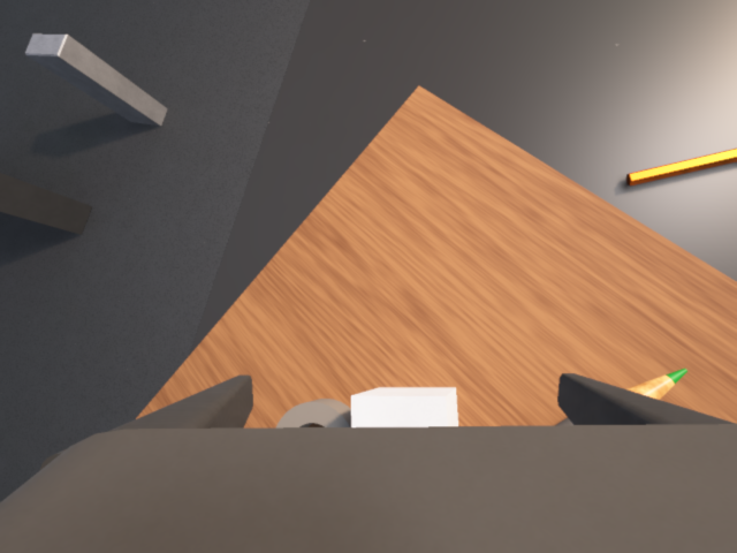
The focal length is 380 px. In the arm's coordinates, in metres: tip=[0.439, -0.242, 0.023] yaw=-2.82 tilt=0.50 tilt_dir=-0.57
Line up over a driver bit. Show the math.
Driver bit: at (682, 167)
Spot straight below the gripper: (445, 374)
Error right in the image ≈ 0.131 m
Error up in the image ≈ 0.108 m
Image right, in the arm's axes = (cos(yaw), sin(yaw)) = (cos(-2.82), sin(-2.82)) = (-0.949, -0.316)
Image up, in the arm's axes = (-sin(yaw), cos(yaw)) = (0.316, -0.949)
Move = error right × image right + error up × image up = 0.131 × (-0.949, -0.316) + 0.108 × (0.316, -0.949) = (-0.090, -0.144) m
Target = tip + move = (0.439, -0.242) + (-0.090, -0.144) = (0.349, -0.386) m
Distance to move = √((-0.090)² + (-0.144)²) = 0.170 m
Lined up before moving (within 0.02 m)? 0.170 ≥ 0.02, so no
